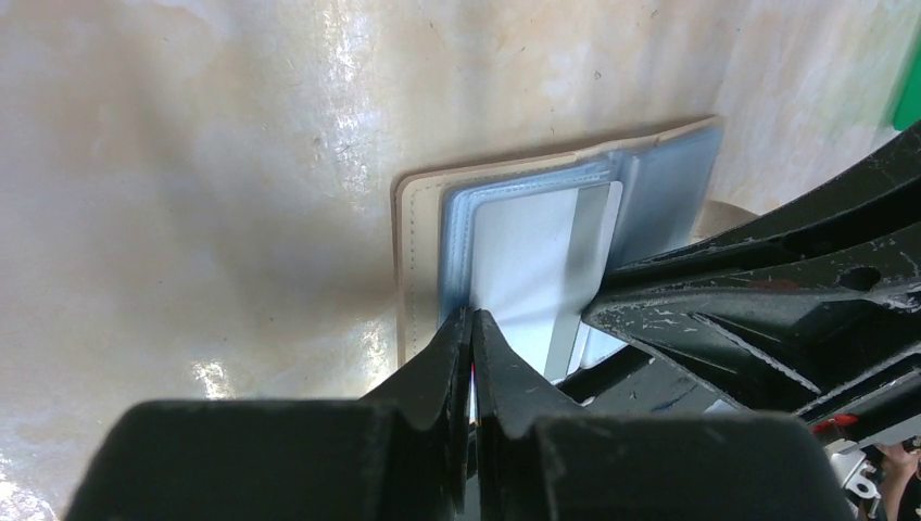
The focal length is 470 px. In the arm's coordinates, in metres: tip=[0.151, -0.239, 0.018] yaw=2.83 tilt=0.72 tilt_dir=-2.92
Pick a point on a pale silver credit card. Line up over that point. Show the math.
Pale silver credit card: pixel (527, 255)
Going straight down, the gripper lands at: (452, 308)
Gap right in the image: about 0.025 m
Gap up in the image: about 0.015 m
Image right, in the arm's axes = (cos(yaw), sin(yaw)) = (cos(2.83), sin(2.83)) = (-0.952, 0.307)
Image up, in the arm's axes = (-sin(yaw), cos(yaw)) = (-0.307, -0.952)
Move = gap right * image right + gap up * image up = 0.025 * (-0.952, 0.307) + 0.015 * (-0.307, -0.952) = (-0.028, -0.007) m
New position = tip + move = (0.151, -0.239) + (-0.028, -0.007) = (0.123, -0.246) m
Distance to move = sqrt((-0.028)^2 + (-0.007)^2) = 0.029 m
Already lined up (within 0.02 m)? 0.029 >= 0.02, so no
